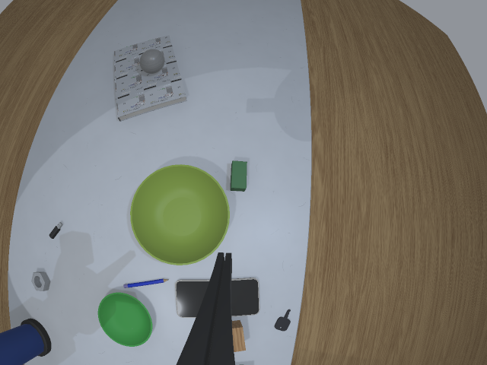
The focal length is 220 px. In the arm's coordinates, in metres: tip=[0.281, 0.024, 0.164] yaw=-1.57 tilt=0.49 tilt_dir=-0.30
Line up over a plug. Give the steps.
Plug: pixel (55, 230)
Spot straight below the gripper: (215, 245)
Offset right in the picture ~ -0.324 m
Offset up in the picture ~ 0.004 m
Picture right, in the arm's axes = (cos(yaw), sin(yaw)) = (cos(-1.57), sin(-1.57)) = (0.001, -1.000)
Picture up, in the arm's axes = (-sin(yaw), cos(yaw)) = (1.000, 0.001)
Move = offset right * picture right + offset up * picture up = -0.324 * (0.001, -1.000) + 0.004 * (1.000, 0.001) = (0.004, 0.324) m
New position = tip + move = (0.281, 0.024) + (0.004, 0.324) = (0.285, 0.348) m
Distance to move = sqrt(0.004**2 + 0.324**2) = 0.324 m
Already lined up (within 0.02 m)? 0.324 >= 0.02, so no
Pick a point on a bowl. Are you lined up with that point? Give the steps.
Bowl: pixel (179, 214)
Spot straight below the gripper: (215, 245)
Offset right in the picture ~ -0.062 m
Offset up in the picture ~ 0.052 m
Picture right, in the arm's axes = (cos(yaw), sin(yaw)) = (cos(-1.57), sin(-1.57)) = (0.001, -1.000)
Picture up, in the arm's axes = (-sin(yaw), cos(yaw)) = (1.000, 0.001)
Move = offset right * picture right + offset up * picture up = -0.062 * (0.001, -1.000) + 0.052 * (1.000, 0.001) = (0.052, 0.062) m
New position = tip + move = (0.281, 0.024) + (0.052, 0.062) = (0.333, 0.086) m
Distance to move = sqrt(0.052**2 + 0.062**2) = 0.081 m
Lined up (within 0.02 m)? 0.081 >= 0.02, so no
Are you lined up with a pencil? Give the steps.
Pencil: pixel (144, 283)
Spot straight below the gripper: (215, 245)
Offset right in the picture ~ -0.125 m
Offset up in the picture ~ -0.074 m
Picture right, in the arm's axes = (cos(yaw), sin(yaw)) = (cos(-1.57), sin(-1.57)) = (0.001, -1.000)
Picture up, in the arm's axes = (-sin(yaw), cos(yaw)) = (1.000, 0.001)
Move = offset right * picture right + offset up * picture up = -0.125 * (0.001, -1.000) + (-0.074) * (1.000, 0.001) = (-0.074, 0.125) m
New position = tip + move = (0.281, 0.024) + (-0.074, 0.125) = (0.207, 0.149) m
Distance to move = sqrt((-0.074)**2 + 0.125**2) = 0.145 m
Lined up (within 0.02 m)? 0.145 >= 0.02, so no
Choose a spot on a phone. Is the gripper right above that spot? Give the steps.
Phone: pixel (196, 290)
Spot straight below the gripper: (215, 245)
Offset right in the picture ~ -0.033 m
Offset up in the picture ~ -0.081 m
Picture right, in the arm's axes = (cos(yaw), sin(yaw)) = (cos(-1.57), sin(-1.57)) = (0.001, -1.000)
Picture up, in the arm's axes = (-sin(yaw), cos(yaw)) = (1.000, 0.001)
Move = offset right * picture right + offset up * picture up = -0.033 * (0.001, -1.000) + (-0.081) * (1.000, 0.001) = (-0.081, 0.033) m
New position = tip + move = (0.281, 0.024) + (-0.081, 0.033) = (0.200, 0.057) m
Distance to move = sqrt((-0.081)**2 + 0.033**2) = 0.087 m
Lined up (within 0.02 m)? 0.087 >= 0.02, so no
